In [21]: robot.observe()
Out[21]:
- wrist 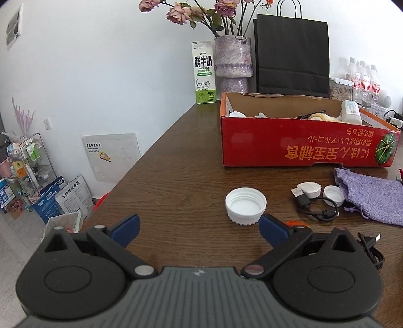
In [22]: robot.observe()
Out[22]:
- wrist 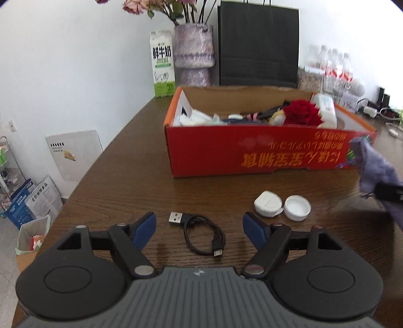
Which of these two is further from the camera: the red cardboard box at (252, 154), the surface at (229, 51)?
The surface at (229, 51), I'd say.

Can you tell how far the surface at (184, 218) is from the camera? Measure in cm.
18.6 centimeters from the camera.

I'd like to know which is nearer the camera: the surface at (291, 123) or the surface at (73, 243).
Looks like the surface at (73, 243).

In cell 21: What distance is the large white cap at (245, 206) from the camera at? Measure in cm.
About 17.8 centimeters.

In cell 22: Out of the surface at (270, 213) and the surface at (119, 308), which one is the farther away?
the surface at (270, 213)

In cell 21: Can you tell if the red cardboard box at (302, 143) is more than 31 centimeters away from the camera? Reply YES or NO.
NO

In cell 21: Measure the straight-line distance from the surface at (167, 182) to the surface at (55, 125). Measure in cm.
127.8 centimeters or so.

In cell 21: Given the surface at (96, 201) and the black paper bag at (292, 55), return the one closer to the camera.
The black paper bag at (292, 55) is the nearer one.

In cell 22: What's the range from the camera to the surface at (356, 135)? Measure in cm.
20.1 centimeters or so.

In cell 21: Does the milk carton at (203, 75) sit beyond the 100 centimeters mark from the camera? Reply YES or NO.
NO

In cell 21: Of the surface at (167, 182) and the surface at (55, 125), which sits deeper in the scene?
The surface at (55, 125) is further away.

